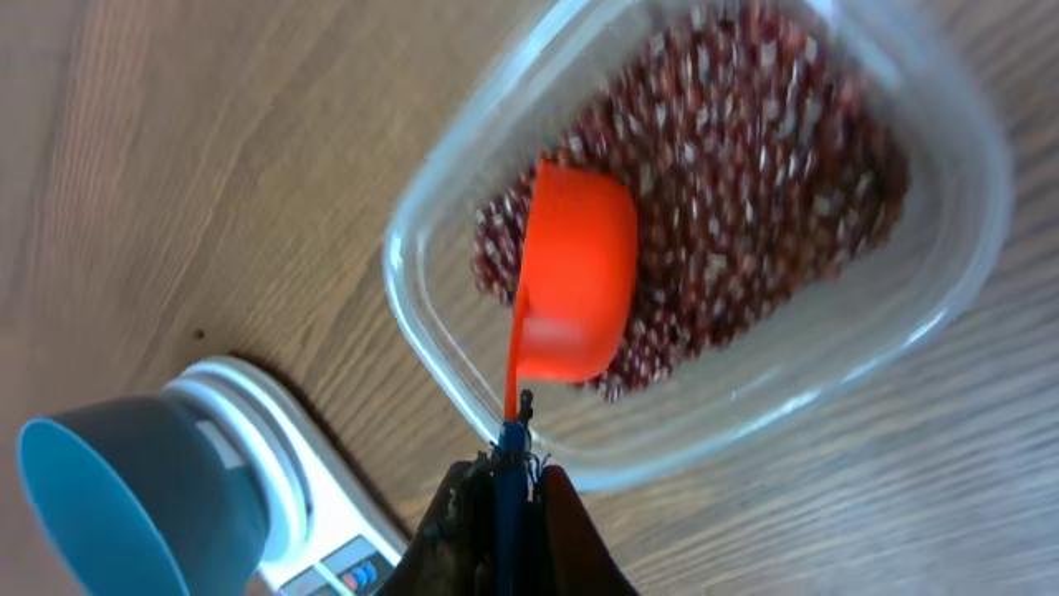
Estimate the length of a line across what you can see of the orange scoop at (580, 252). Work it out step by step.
Physical size ≈ 6.5 cm
Endpoints: (560, 381), (593, 173)
Size in pixels = sqrt((593 - 560)^2 + (381 - 173)^2) = 211 px
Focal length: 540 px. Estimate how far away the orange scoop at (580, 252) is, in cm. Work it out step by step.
Depth = focal length * physical size / size in pixels = 540 * 6.5 / 211 = 16.6 cm
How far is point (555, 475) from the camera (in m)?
0.084
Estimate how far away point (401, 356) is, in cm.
29.7
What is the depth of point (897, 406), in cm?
19.0
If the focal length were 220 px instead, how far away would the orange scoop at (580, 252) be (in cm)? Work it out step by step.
Depth = focal length * physical size / size in pixels = 220 * 6.5 / 211 = 6.8 cm
